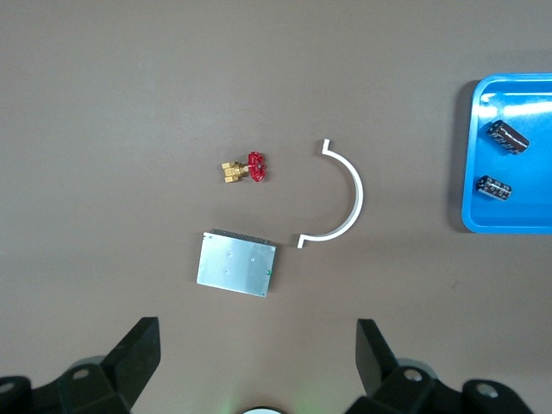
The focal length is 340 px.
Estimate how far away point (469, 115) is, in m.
0.57
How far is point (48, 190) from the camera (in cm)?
62.8
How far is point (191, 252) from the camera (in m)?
0.64
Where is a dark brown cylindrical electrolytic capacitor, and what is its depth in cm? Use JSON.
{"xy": [503, 134], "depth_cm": 55.0}
